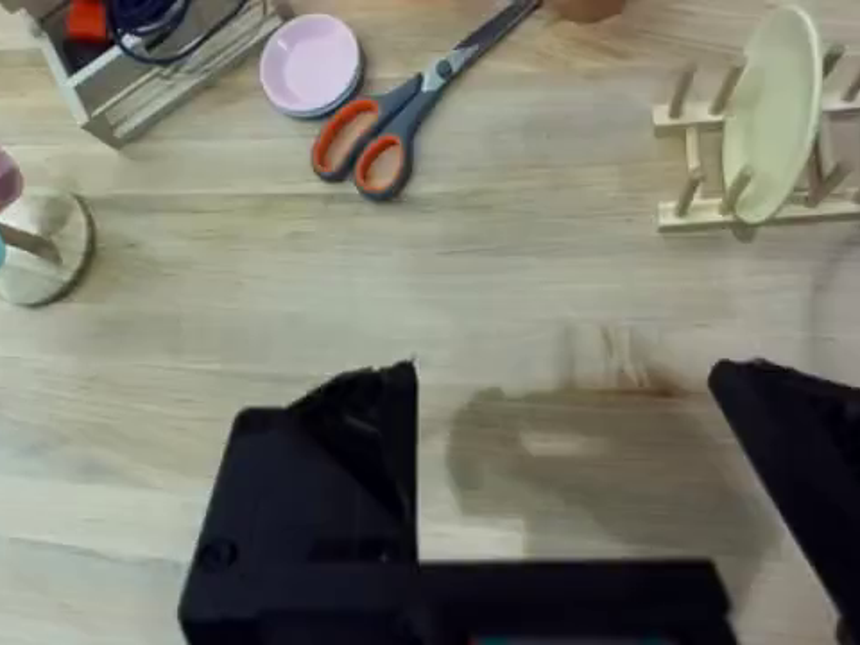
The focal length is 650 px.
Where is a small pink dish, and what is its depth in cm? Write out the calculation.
Position in the image: (310, 56)
Edges: (265, 92), (356, 38)
Size in the image = √((356 − 265)² + (92 − 38)²) = 106 px
Real size ≈ 8.0 cm
Depth = focal length × real size ÷ size in the image = 650 × 8.0 ÷ 106 = 49.1 cm
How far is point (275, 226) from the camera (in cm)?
49.4
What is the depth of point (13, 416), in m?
0.515
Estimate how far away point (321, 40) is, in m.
0.500
